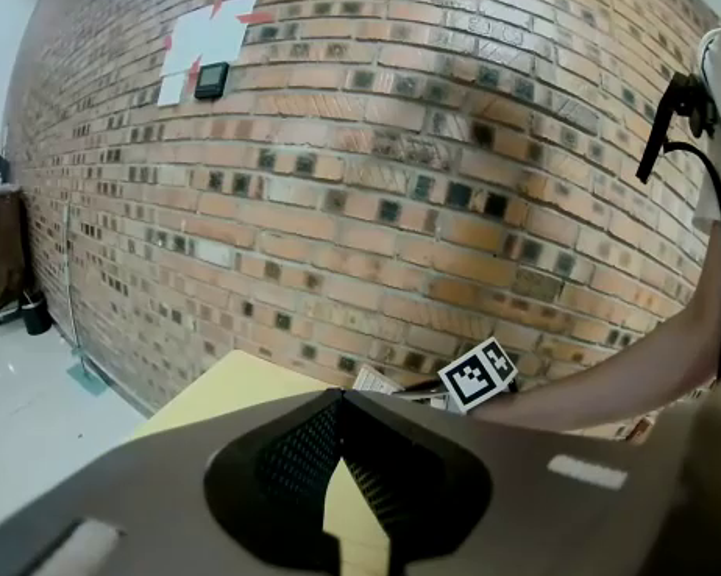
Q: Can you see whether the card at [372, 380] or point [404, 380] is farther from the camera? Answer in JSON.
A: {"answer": "point [404, 380]"}
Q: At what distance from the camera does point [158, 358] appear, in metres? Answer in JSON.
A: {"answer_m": 0.701}
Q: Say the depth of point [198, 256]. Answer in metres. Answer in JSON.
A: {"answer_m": 0.536}
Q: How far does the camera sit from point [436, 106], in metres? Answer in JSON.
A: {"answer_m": 0.366}
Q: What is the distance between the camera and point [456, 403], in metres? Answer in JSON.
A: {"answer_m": 0.300}
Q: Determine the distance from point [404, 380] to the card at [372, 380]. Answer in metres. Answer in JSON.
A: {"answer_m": 0.139}
